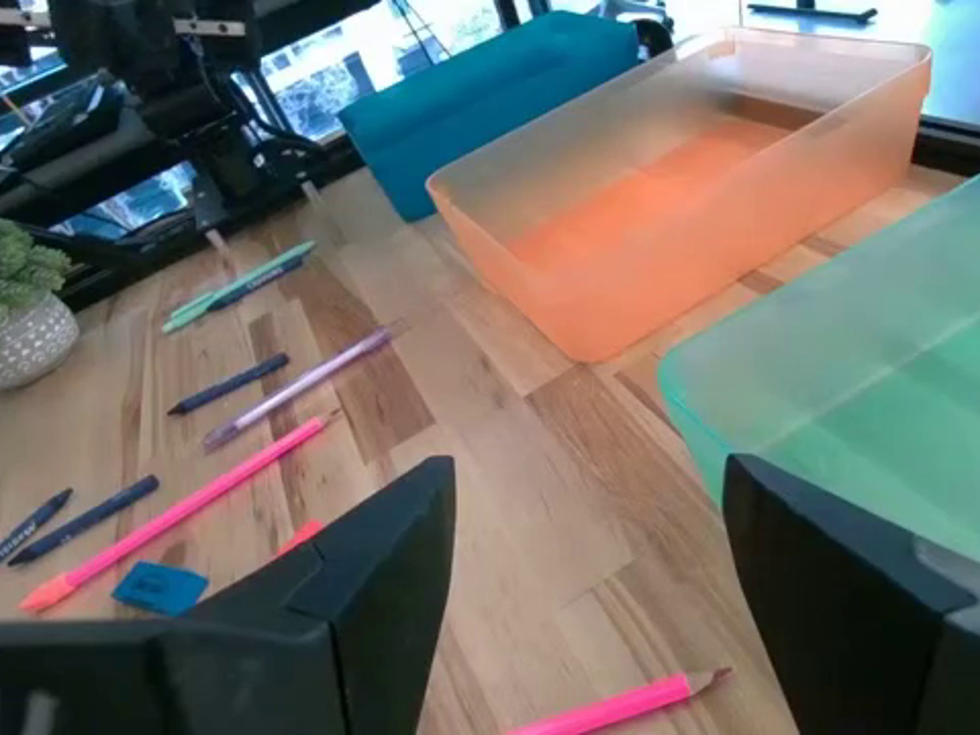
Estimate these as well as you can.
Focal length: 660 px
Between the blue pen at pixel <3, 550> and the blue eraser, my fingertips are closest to the blue eraser.
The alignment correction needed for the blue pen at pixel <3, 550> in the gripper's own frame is 0.328 m to the left and 0.181 m down.
